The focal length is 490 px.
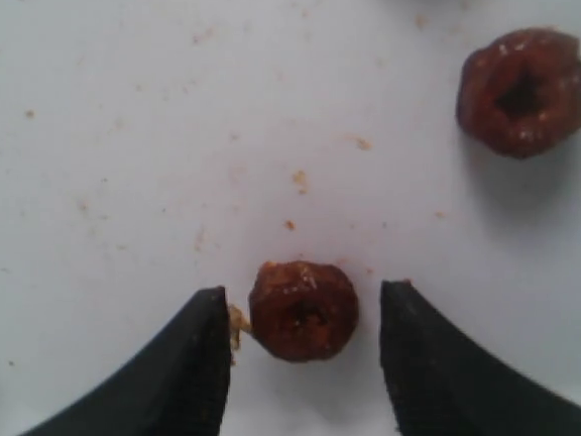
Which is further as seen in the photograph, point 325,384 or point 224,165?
point 325,384

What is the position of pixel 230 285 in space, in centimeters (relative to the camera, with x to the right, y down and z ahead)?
(-1.7, 1.9, 14.6)

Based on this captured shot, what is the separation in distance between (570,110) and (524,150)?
0.42 inches

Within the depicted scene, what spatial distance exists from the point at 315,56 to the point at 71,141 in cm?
7.3

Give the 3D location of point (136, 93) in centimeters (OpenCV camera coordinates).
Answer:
(-4.0, -3.3, 13.0)

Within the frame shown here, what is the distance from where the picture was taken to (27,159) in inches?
5.70

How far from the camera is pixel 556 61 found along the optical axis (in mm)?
90

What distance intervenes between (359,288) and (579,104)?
7.0 centimetres

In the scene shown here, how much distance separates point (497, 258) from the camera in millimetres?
125

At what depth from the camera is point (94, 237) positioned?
0.491 feet

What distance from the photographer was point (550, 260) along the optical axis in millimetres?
122

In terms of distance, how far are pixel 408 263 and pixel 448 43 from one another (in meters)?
0.055

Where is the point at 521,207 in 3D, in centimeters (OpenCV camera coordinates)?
(5.5, -0.3, 11.8)

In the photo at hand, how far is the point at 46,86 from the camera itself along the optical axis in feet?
0.442

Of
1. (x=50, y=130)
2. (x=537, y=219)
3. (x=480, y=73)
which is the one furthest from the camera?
(x=50, y=130)

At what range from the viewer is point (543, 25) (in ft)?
0.338

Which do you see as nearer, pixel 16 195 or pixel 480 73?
pixel 480 73

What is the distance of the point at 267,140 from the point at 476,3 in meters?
0.057

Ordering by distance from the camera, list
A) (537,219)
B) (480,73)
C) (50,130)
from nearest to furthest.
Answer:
1. (480,73)
2. (537,219)
3. (50,130)

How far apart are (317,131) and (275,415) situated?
0.301ft

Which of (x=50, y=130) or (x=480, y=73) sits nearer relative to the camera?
(x=480, y=73)

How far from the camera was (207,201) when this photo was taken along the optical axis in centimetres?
13.7

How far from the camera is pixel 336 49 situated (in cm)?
11.4
